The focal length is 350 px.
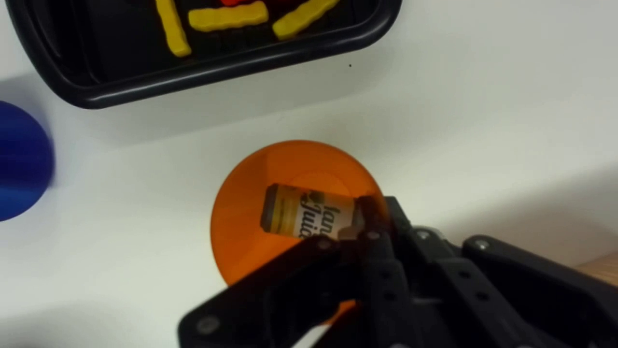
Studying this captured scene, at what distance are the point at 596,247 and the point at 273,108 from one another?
251 mm

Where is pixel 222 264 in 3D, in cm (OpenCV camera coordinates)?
(-4.2, 4.2, 16.8)

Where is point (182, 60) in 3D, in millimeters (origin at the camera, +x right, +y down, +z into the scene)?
(-89, -80, 247)

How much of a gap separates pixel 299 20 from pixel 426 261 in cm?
17.9

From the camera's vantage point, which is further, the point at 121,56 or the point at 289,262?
the point at 121,56

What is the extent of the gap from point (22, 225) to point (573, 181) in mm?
405

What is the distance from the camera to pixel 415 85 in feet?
0.808

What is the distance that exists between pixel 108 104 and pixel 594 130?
0.328m

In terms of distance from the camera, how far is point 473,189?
25.2cm

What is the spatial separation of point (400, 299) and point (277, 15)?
209 mm

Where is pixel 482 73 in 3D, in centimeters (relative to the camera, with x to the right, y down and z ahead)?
(11.8, -7.0, 24.4)

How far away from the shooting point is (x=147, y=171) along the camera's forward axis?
0.261 meters

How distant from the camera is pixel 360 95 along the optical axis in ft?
0.815

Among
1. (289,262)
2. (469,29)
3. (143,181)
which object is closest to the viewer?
(289,262)

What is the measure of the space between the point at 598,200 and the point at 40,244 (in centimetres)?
41.1

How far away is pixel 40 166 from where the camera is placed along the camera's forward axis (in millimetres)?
260

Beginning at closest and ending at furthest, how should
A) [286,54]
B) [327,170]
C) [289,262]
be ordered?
[289,262], [327,170], [286,54]

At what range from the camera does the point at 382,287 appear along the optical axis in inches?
3.65

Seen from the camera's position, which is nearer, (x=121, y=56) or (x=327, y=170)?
(x=327, y=170)

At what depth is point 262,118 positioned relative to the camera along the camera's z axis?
253 millimetres

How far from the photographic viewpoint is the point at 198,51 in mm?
245

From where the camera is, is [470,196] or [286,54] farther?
[470,196]

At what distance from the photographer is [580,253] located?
25.5 cm
